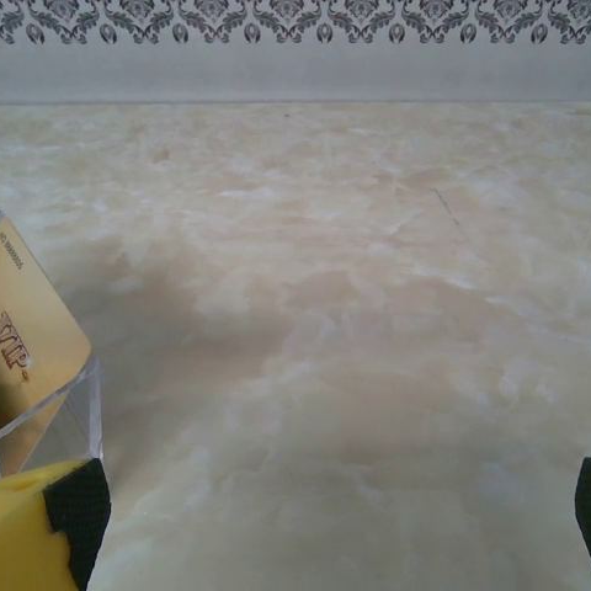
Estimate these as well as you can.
Q1. Relative to my gripper, is the tan-orange credit card on the left or the right?
A1. Left.

Q2. Tell me how far into the scene the tan-orange credit card sits, measured from the camera. A rough figure will do.
A2. Approximately 157 millimetres.

